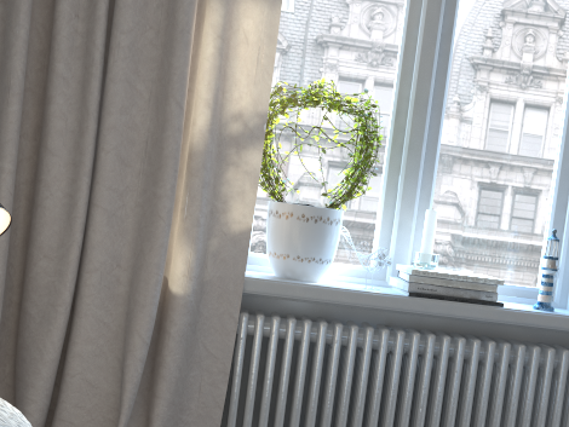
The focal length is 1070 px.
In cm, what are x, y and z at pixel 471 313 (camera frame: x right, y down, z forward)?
(51, 27, 290)

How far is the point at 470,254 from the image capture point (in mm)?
3213

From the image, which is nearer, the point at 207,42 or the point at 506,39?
the point at 207,42

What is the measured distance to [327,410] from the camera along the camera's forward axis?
2927 mm

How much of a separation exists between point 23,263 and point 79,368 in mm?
313

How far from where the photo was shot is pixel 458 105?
10.5 ft

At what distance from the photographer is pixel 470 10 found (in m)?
3.20

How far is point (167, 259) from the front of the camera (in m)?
2.84

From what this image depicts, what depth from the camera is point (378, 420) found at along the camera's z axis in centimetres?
308

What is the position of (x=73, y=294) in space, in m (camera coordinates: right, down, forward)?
(-0.53, 0.21, 2.75)

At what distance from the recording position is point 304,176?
3.19m

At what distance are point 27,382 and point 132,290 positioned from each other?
35 centimetres

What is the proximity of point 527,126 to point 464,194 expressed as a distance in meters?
0.28

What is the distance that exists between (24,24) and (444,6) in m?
1.20

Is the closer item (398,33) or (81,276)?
(81,276)

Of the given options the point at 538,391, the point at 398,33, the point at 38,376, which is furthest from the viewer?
the point at 398,33

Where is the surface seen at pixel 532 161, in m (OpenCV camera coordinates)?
(0.75, -0.16, 3.22)

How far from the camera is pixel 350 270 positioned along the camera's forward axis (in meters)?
3.17

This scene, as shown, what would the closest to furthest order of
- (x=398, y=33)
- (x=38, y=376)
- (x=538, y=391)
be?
(x=38, y=376) < (x=538, y=391) < (x=398, y=33)

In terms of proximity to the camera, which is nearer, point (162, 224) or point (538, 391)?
point (162, 224)

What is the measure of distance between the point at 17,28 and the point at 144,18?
310 mm

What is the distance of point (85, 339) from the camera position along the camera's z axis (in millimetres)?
2750

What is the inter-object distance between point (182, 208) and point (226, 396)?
604mm
